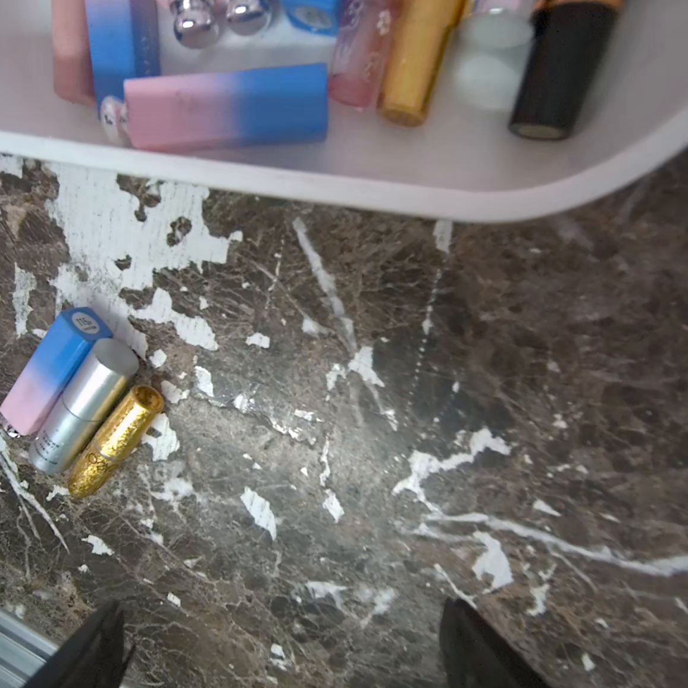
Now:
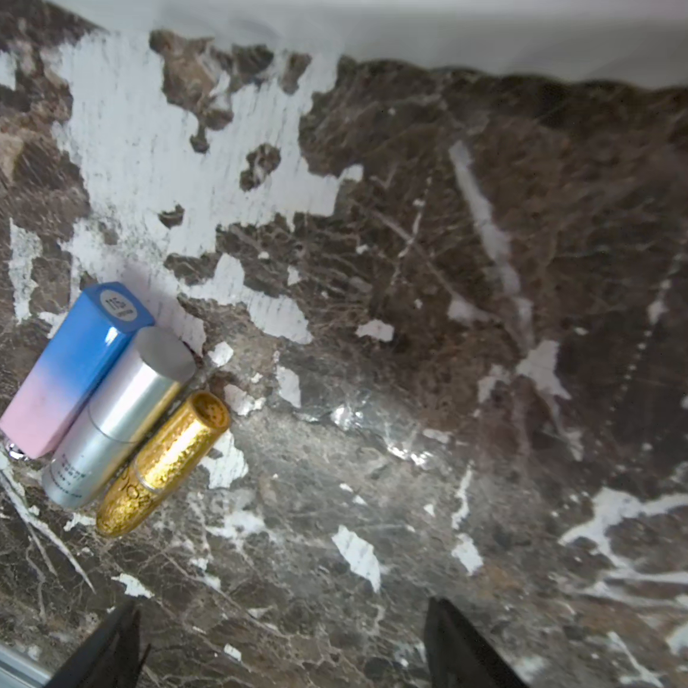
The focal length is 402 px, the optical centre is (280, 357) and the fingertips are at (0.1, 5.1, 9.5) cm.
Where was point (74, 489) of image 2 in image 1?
[51, 457]
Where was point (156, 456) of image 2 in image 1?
[109, 431]
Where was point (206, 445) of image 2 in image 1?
[145, 422]
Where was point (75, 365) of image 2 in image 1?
[54, 365]
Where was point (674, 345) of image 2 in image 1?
[441, 348]
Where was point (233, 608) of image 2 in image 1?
[173, 560]
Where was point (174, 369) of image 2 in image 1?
[124, 368]
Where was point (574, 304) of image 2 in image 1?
[378, 321]
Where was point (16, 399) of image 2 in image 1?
[11, 392]
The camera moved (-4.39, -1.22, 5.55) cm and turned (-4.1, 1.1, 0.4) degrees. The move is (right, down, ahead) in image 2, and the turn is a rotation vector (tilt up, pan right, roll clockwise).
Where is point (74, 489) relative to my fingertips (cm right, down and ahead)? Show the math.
Match in image 1: (51, 457)
Lens distortion: small
Corrected for the turn = (51, 457) rotated by (4.1, -1.1, -0.4) degrees = (45, 429)
Disparity in y = 429 - 489 = -60 px
Pixels from centre = 429 - 357 = 72 px
Depth = (focal length × move down - pixels from centre × move ahead) / disparity = (402 × (-1.22) - 72 × 5.55) / (-60) = (-490.44 - 399.6) / (-60) = -890.04 / (-60) = 14.8 cm
Right of the camera ≈ -7.6 cm
Down from the camera ≈ 4.5 cm
Offset = (right, down, depth) - fingertips = (-7.6, 4.5, 14.8) - (0.1, 5.1, 9.5) = (-7.7, -0.6, 5.3) cm
Between the fingers? no
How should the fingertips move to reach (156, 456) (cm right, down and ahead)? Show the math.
Match in image 1: (109, 431)
Lens distortion: small
Corrected for the turn = (109, 431) rotated by (4.1, -1.1, -0.4) degrees = (102, 403)
Disparity in x = 102 - 156 = -54 px
Pixels from centre = 102 - 280 = -178 px
Depth = (focal length × move right - pixels from centre × move ahead) / disparity = (402 × (-4.39) - (-178) × 5.55) / (-54) = (-1764.78 - (-987.9)) / (-54) = -776.88 / (-54) = 14.4 cm
Right of the camera ≈ -4.5 cm
Down from the camera ≈ 3.3 cm
Offset = (right, down, depth) - fingertips = (-4.5, 3.3, 14.4) - (0.1, 5.1, 9.5) = (-4.6, -1.8, 4.9) cm
Between the fingers? no
